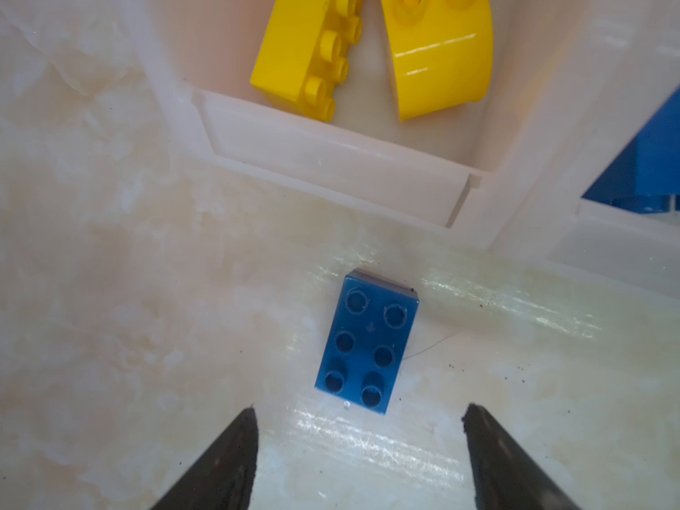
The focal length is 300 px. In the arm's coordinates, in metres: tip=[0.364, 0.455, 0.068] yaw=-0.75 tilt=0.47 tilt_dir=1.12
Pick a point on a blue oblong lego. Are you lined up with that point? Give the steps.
Blue oblong lego: pixel (367, 340)
Where the gripper would land: (367, 383)
Gap right in the picture ≈ 0.000 m
Gap up in the picture ≈ 0.016 m
Picture right, in the arm's axes = (cos(yaw), sin(yaw)) = (cos(-0.75), sin(-0.75)) = (0.732, -0.682)
Picture up, in the arm's axes = (-sin(yaw), cos(yaw)) = (0.682, 0.732)
Move = gap right · picture right + gap up · picture up = 0.000 · (0.732, -0.682) + 0.016 · (0.682, 0.732) = (0.011, 0.012) m
New position = tip + move = (0.364, 0.455) + (0.011, 0.012) = (0.375, 0.467) m
Distance to move = √(0.011² + 0.012²) = 0.016 m
Lined up (within 0.02 m)? 0.016 < 0.02, so yes
